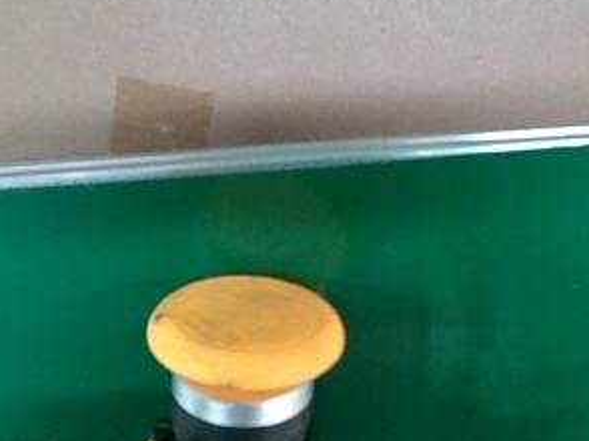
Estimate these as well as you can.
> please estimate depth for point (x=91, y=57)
About 23.5 cm
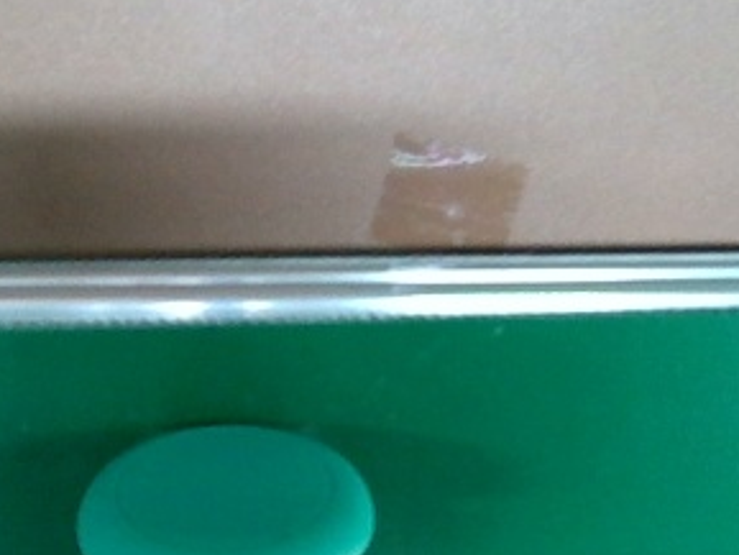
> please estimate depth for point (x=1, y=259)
About 20.7 cm
